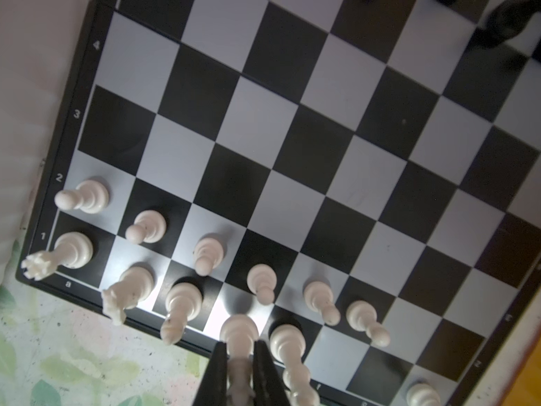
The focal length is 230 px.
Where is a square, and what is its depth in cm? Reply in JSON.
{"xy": [259, 115], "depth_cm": 11.7}
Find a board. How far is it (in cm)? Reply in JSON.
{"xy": [328, 134], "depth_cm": 11.9}
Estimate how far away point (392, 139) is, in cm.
12.0
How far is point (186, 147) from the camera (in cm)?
12.0
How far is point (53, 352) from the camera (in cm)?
15.8
